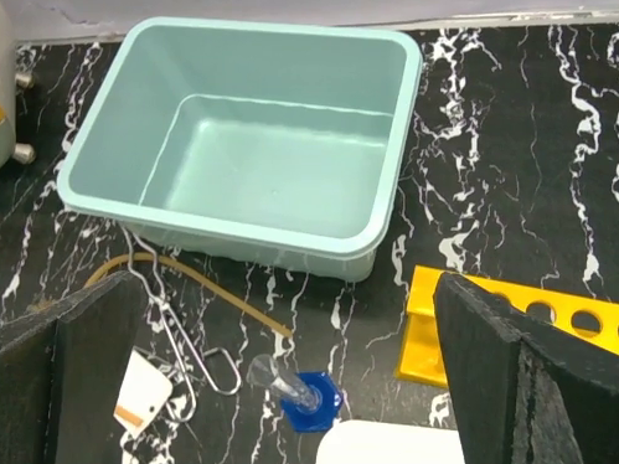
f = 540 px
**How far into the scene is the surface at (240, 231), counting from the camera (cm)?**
41.3

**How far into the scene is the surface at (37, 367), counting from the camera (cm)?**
9.5

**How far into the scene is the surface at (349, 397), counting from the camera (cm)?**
49.0

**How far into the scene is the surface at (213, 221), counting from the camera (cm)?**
42.2

